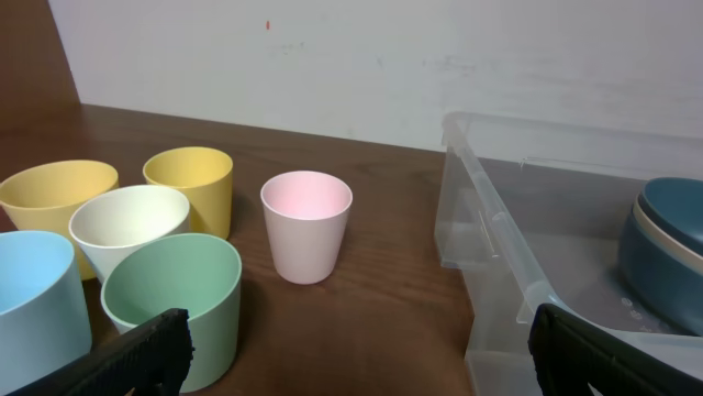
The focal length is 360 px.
Prompt: If the image were mirrored left-to-right, which side would the pink cup at (305, 197) be on relative to the yellow cup at (49, 188), right or left?
a. left
b. right
Response: a.

Prompt: To keep a tool well away from the pink cup at (305, 197), on which side of the green cup at (181, 273) should it wait, right or left in the image?
a. right
b. left
Response: b.

Prompt: Pulling a string tight with the green cup at (181, 273) as the anchor and the yellow cup at (49, 188) as the far end, which way does it stretch in the image, left or right?
a. left
b. right
Response: a.

Prompt: Should someone who says the white cup at (137, 213) appears left of the gripper in the wrist camera view be corrected?
a. no
b. yes
Response: a.

